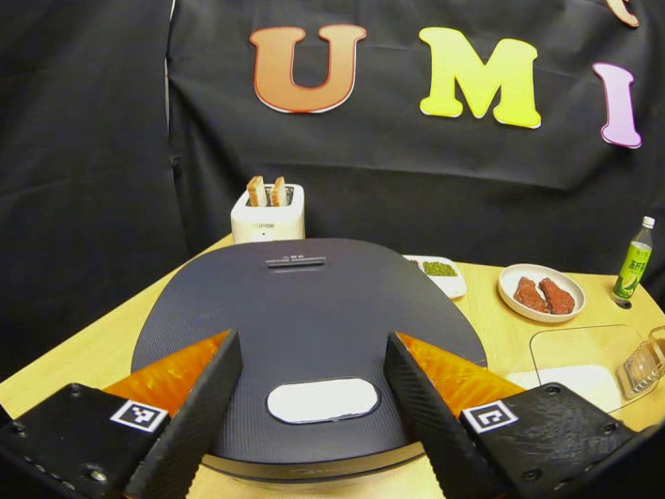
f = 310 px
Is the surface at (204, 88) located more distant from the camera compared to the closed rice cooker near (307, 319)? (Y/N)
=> Y
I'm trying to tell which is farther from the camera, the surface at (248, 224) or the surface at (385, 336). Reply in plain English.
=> The surface at (248, 224) is further.
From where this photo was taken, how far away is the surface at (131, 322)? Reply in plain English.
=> It's roughly 37.2cm from the lens.
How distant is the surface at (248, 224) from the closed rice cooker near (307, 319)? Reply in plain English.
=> It's about 30.1cm.
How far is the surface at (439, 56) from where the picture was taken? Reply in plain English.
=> I'd say 53.3cm.
